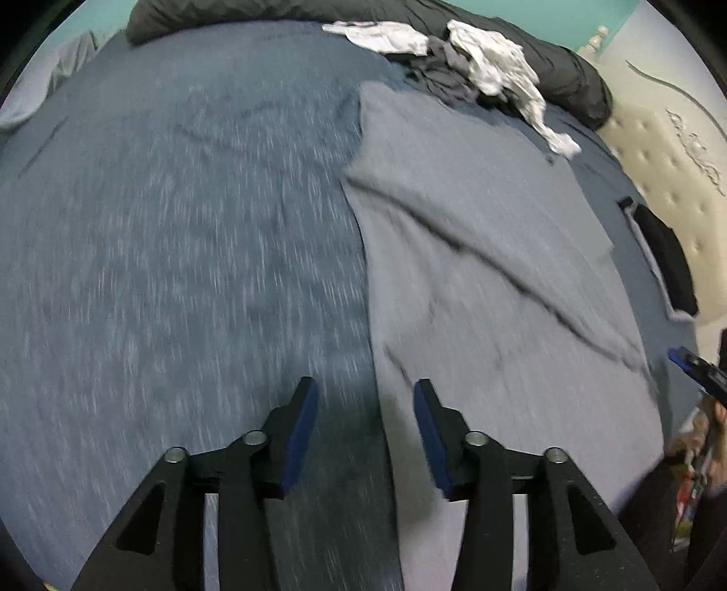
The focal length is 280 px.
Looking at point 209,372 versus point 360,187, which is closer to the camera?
point 209,372

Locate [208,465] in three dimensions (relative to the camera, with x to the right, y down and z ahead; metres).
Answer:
(-0.047, 0.048, 0.066)

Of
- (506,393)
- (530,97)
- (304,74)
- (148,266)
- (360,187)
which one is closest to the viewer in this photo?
(148,266)

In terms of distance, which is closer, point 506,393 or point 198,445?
point 198,445

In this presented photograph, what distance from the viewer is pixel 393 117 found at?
293 millimetres

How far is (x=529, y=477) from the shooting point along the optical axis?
6.1cm

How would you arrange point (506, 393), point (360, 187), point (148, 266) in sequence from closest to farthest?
point (148, 266) < point (506, 393) < point (360, 187)

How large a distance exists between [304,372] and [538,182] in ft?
1.40

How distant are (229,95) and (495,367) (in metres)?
0.45

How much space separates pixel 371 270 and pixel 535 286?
0.587 feet

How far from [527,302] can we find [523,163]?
274 mm

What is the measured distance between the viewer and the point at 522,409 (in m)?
0.20

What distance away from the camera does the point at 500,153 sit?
345mm

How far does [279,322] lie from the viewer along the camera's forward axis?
18.9 centimetres

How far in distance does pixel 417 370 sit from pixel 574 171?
663 millimetres

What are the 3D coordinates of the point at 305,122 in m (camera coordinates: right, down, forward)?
(-0.067, -0.212, 0.264)

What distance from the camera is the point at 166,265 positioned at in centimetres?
17.2

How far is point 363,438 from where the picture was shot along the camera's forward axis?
173 mm

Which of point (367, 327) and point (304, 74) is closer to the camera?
point (367, 327)

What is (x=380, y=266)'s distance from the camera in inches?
8.32

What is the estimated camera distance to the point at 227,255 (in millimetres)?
190

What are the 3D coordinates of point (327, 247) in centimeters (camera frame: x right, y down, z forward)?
(-2.9, -4.9, 22.1)

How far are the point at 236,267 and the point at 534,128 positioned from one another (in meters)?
0.72
